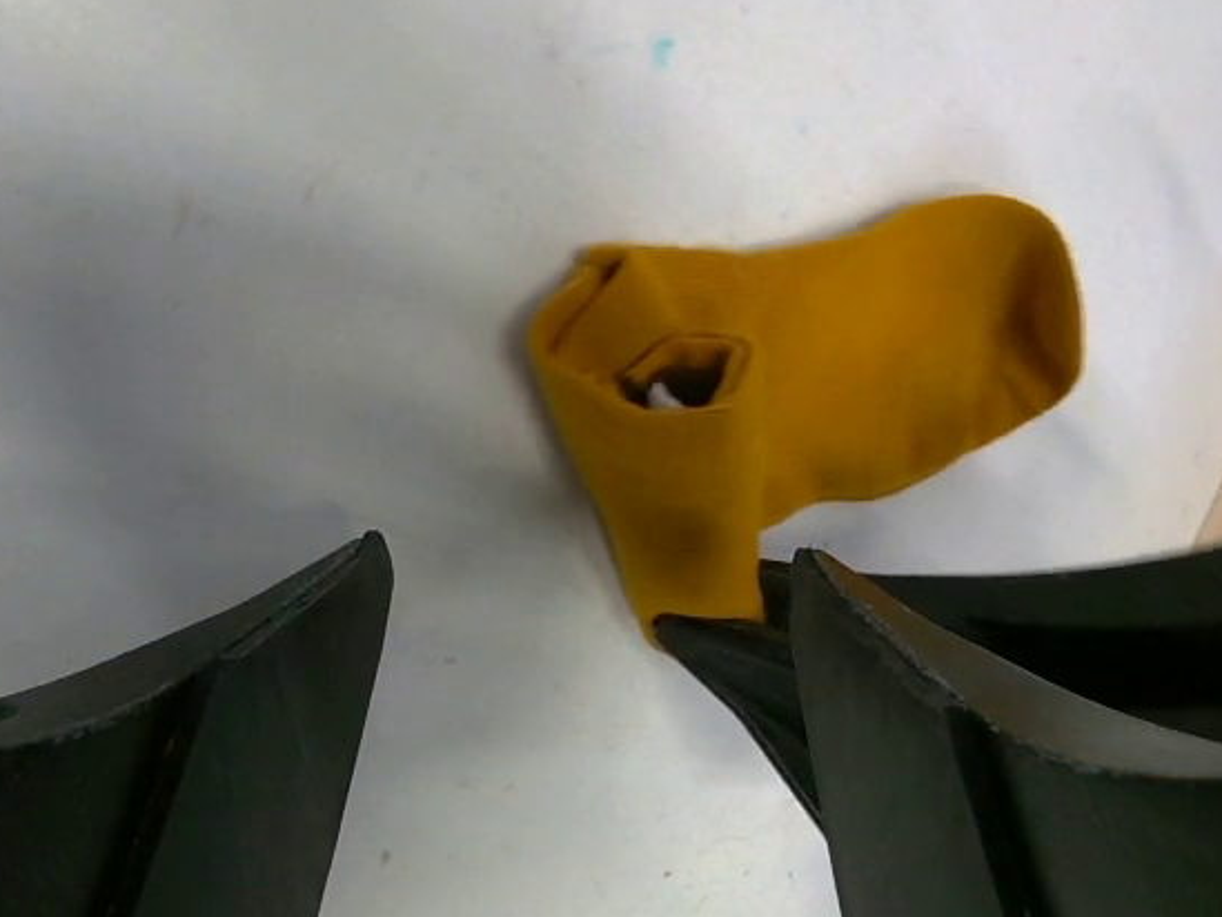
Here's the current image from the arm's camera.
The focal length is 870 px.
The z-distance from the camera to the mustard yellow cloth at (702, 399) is twenty centimetres.
